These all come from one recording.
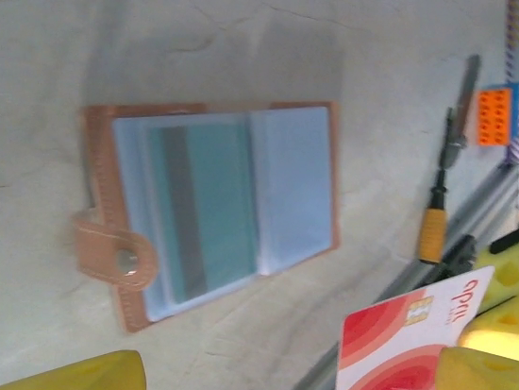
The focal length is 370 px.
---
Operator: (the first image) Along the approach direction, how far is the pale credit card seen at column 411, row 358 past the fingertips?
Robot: The forward distance from the fingertips along the gripper's pointing direction to the pale credit card seen at column 411, row 358 is 3.0 cm.
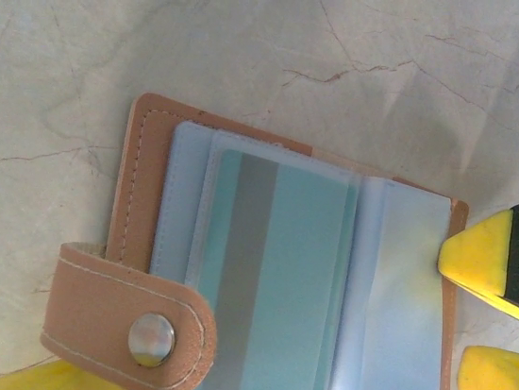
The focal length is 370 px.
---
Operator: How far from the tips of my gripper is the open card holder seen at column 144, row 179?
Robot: The Euclidean distance from the gripper fingertips to the open card holder seen at column 144, row 179 is 6.2 cm.
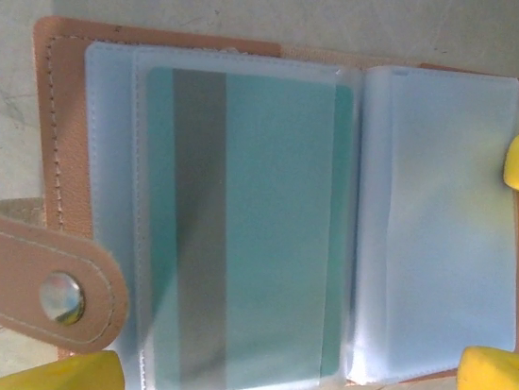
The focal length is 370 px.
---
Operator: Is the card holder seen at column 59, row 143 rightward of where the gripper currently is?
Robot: No.
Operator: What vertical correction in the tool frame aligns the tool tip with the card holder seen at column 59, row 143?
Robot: Seen from the wrist camera, the card holder seen at column 59, row 143 sits off the gripper axis vertically, at 5.2 cm up.
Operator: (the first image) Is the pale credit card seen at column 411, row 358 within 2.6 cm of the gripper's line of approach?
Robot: No.
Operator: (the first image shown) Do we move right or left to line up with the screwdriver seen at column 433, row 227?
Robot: Measured against the claw, the screwdriver seen at column 433, row 227 lies right.
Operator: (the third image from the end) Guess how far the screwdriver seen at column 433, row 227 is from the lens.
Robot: Looking through the camera, the screwdriver seen at column 433, row 227 is about 37.0 cm away.
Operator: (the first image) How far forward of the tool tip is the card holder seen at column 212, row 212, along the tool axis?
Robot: The approach-axis offset between the TCP and the card holder seen at column 212, row 212 is 10.6 cm.
